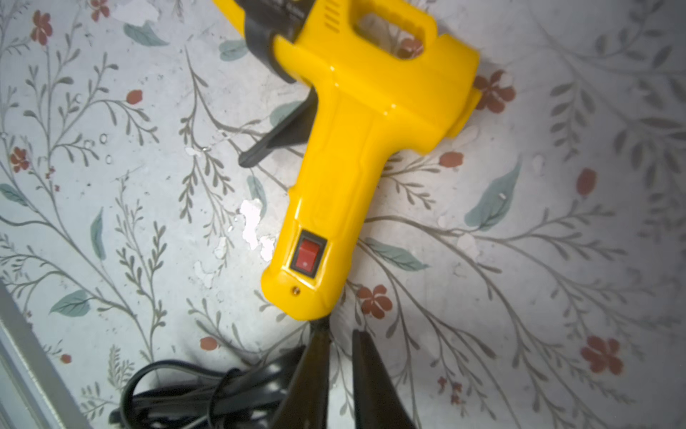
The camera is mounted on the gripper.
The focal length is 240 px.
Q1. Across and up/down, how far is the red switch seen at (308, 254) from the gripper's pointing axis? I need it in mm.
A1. left: 12 mm, then up: 34 mm

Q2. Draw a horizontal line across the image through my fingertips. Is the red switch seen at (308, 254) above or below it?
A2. above

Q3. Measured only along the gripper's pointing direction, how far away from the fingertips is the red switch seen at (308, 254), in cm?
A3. approximately 1.1 cm

